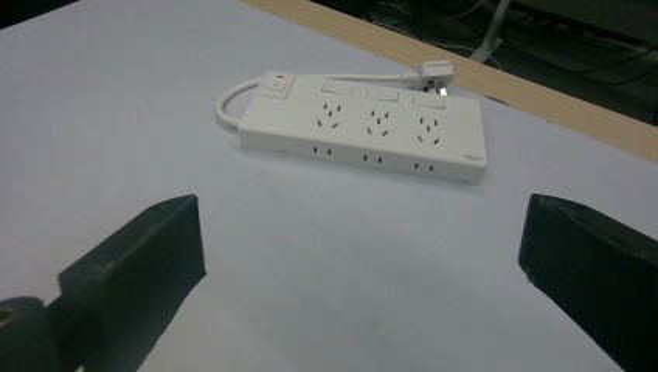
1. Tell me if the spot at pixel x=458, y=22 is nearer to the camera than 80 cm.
No
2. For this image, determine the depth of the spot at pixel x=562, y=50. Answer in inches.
From where the picture was taken, the spot at pixel x=562, y=50 is about 64.0 in away.
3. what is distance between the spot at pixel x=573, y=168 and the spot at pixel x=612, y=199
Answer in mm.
The Euclidean distance from the spot at pixel x=573, y=168 to the spot at pixel x=612, y=199 measures 39 mm.
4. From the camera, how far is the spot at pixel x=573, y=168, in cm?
The spot at pixel x=573, y=168 has a depth from the camera of 30.4 cm.
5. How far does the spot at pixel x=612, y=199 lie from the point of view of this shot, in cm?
The camera is separated from the spot at pixel x=612, y=199 by 28.5 cm.
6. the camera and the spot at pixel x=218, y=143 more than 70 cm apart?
No
